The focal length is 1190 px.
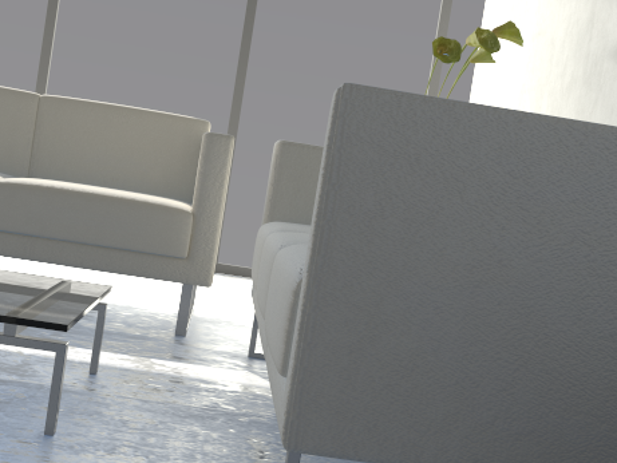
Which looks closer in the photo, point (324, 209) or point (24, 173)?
point (324, 209)

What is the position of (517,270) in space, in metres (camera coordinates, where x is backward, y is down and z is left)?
(-1.40, 0.05, -0.25)

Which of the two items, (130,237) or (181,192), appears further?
(181,192)

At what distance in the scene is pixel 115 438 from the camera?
1.99 metres

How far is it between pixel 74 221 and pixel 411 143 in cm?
210

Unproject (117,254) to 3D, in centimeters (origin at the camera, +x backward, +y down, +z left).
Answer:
(-337, 7, 54)

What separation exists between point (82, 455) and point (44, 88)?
4238mm

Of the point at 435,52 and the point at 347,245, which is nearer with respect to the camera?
the point at 347,245

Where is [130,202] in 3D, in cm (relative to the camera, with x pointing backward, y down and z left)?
(-336, -8, 50)

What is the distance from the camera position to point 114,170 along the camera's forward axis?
3.94 m

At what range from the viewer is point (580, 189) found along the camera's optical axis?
4.60ft

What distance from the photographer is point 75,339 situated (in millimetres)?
3032

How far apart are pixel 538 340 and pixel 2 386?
124cm

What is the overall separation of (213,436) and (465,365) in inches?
32.7

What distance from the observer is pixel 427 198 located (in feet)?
4.56

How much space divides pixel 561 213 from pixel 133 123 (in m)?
2.70

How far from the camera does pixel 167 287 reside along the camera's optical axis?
15.8 feet

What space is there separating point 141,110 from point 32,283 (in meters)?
1.60

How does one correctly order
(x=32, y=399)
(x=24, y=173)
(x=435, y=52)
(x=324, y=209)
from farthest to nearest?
1. (x=24, y=173)
2. (x=435, y=52)
3. (x=32, y=399)
4. (x=324, y=209)

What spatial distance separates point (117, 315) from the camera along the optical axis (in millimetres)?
3655

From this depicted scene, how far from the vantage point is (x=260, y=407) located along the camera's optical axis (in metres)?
2.48

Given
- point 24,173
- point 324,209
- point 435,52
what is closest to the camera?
point 324,209

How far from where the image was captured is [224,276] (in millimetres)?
5833
